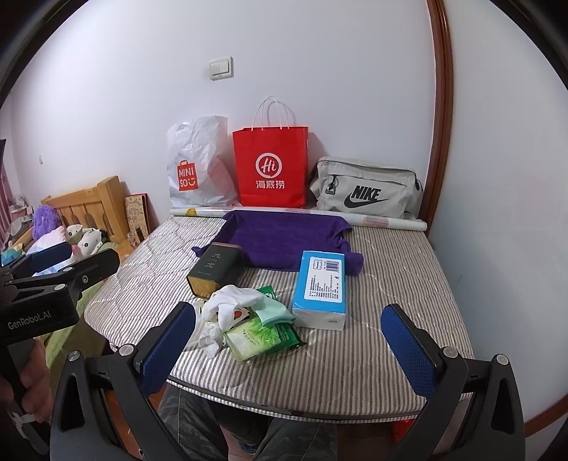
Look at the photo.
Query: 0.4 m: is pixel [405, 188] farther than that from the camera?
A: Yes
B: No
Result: A
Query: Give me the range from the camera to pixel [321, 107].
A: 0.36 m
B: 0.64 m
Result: B
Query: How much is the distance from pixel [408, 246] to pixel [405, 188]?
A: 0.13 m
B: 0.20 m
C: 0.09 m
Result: B
